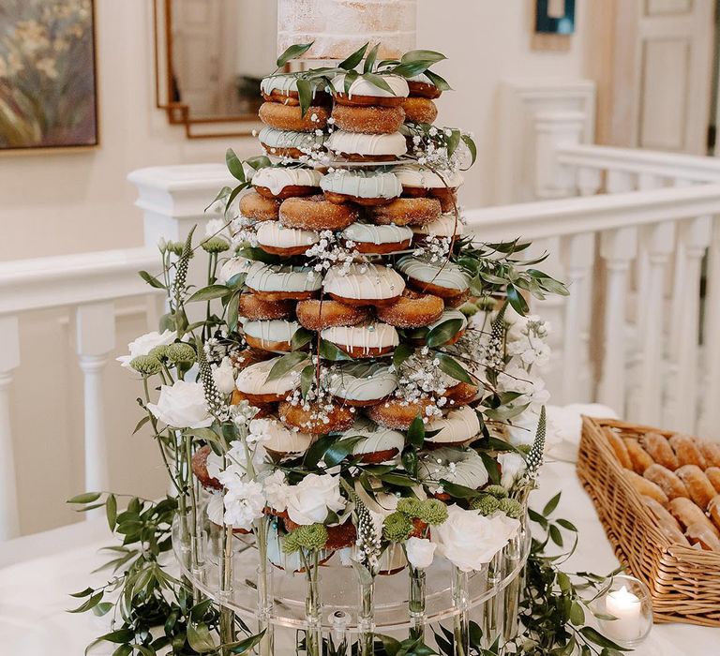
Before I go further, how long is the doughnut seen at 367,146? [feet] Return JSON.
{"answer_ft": 0.3}
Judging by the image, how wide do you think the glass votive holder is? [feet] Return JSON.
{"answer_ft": 0.2}
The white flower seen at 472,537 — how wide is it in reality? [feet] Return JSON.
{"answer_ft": 0.3}
